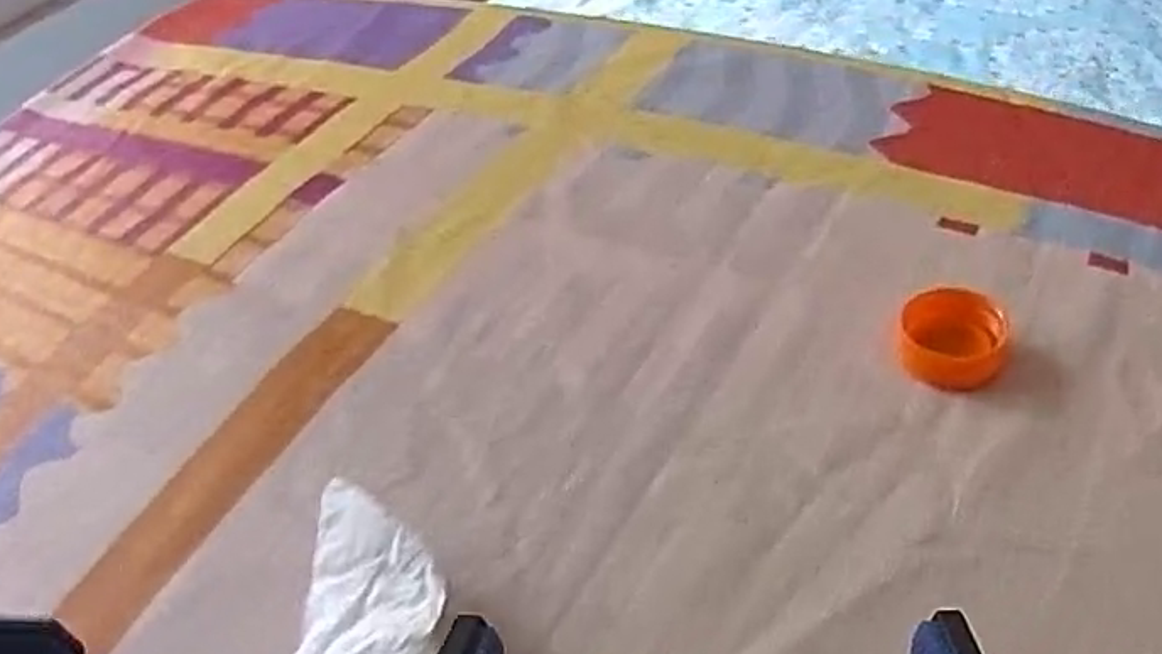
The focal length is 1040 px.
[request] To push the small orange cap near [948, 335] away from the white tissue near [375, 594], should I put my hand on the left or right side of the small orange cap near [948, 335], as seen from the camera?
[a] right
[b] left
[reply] b
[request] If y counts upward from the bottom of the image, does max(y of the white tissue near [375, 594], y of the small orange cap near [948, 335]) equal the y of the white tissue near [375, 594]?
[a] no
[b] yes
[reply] a
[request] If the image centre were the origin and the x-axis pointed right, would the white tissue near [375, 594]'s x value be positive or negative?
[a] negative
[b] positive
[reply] a
